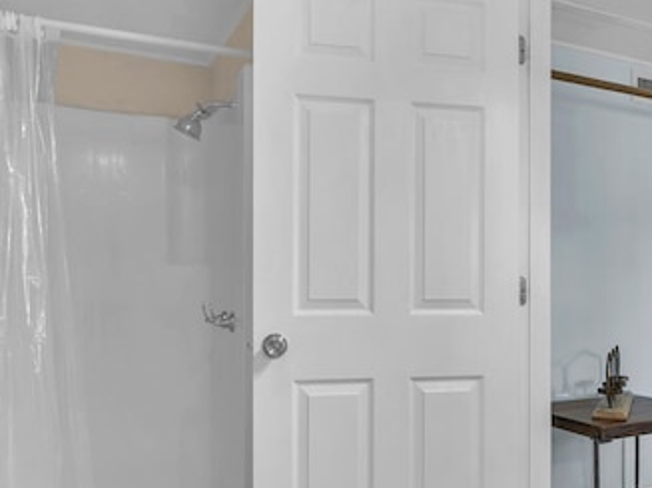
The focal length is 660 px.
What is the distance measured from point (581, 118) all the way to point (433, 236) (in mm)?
1255

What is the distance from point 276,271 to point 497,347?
71 cm

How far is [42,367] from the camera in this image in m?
1.98

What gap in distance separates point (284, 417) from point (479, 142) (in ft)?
3.33

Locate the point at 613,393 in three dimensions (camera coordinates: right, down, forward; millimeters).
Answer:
(1093, 566, 2345)

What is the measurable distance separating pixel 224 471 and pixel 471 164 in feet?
5.57

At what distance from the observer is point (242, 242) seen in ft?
8.97

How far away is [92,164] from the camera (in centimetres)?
302

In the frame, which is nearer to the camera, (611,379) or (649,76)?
(611,379)

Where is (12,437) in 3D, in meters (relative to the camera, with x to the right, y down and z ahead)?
(-0.86, 0.54, 1.92)

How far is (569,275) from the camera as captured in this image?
9.01 ft

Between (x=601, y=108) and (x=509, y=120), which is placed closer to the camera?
(x=509, y=120)

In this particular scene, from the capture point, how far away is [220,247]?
116 inches

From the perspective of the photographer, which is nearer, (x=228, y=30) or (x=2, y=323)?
(x=2, y=323)

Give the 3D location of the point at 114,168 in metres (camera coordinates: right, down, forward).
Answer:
(-0.89, -0.31, 3.04)

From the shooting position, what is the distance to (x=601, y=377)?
2.74 metres

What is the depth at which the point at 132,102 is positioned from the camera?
3165 millimetres

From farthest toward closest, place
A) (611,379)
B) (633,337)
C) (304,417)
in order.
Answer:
(633,337) > (611,379) > (304,417)

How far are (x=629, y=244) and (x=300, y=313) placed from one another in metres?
1.75

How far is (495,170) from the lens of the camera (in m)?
2.02

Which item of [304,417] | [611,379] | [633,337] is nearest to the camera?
[304,417]

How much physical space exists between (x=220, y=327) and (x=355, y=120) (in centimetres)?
128

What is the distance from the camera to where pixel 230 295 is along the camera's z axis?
9.59 ft
